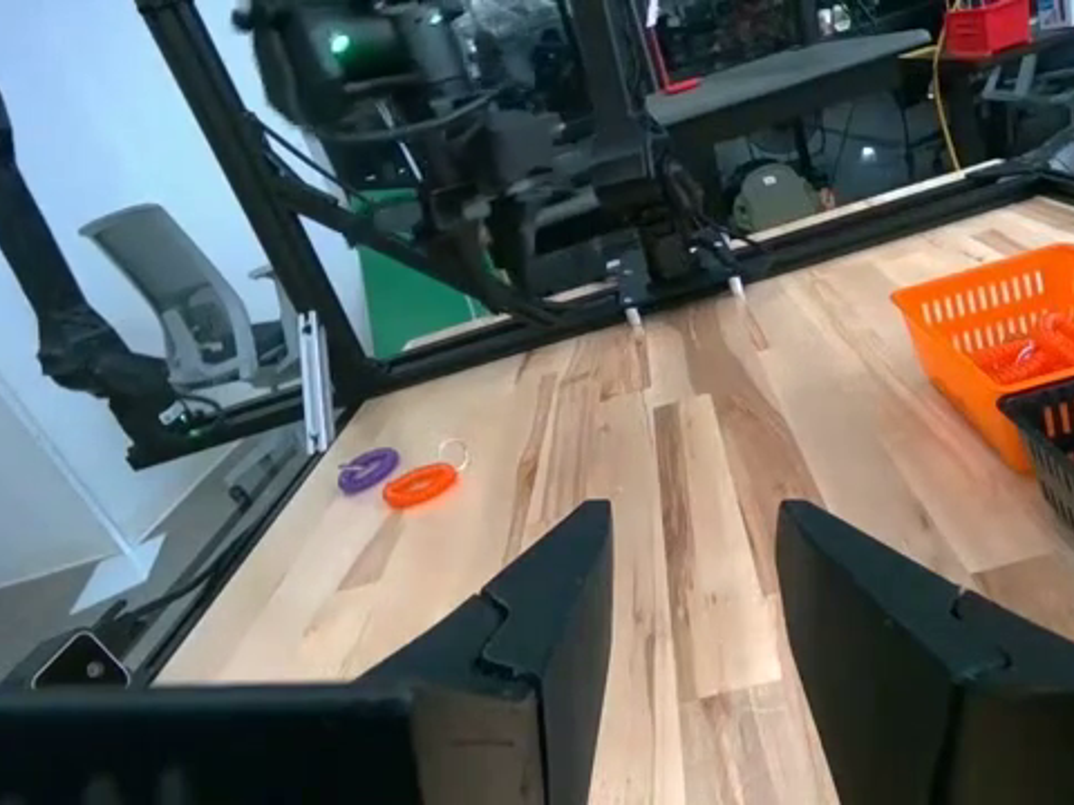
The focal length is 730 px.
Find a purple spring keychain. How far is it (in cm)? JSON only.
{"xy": [368, 468], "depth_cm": 59.2}
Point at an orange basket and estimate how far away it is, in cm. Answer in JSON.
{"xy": [978, 309], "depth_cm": 44.7}
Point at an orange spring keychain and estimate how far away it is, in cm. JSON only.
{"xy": [424, 484], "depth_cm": 54.3}
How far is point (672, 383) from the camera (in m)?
0.571
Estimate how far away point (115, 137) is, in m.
2.630
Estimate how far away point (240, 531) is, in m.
0.562
